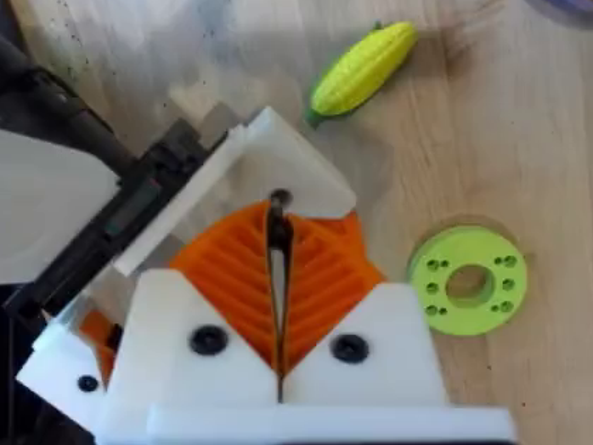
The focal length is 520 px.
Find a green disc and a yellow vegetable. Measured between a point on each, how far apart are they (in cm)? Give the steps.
Green disc: at (468, 249), depth ≈ 38.9 cm
Yellow vegetable: at (359, 74), depth ≈ 34.4 cm
Offset in the image plane ≈ 14.9 cm
Depth offset = 38.9 - 34.4 = 4.5 cm
Distance = √(offset in the image plane² + depth offset²) = √(14.9² + 4.5²) = 15.6 cm
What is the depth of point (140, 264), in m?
0.230
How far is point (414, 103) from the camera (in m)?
0.378
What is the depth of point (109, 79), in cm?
38.1
